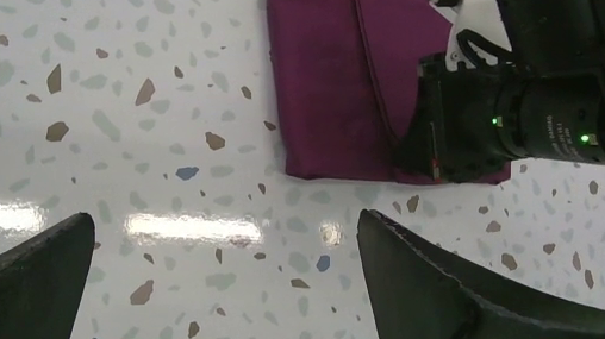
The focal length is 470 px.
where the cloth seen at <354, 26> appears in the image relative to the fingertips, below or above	above
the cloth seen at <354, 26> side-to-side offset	113 mm to the right
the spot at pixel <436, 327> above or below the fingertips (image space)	below
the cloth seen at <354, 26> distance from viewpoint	465 mm
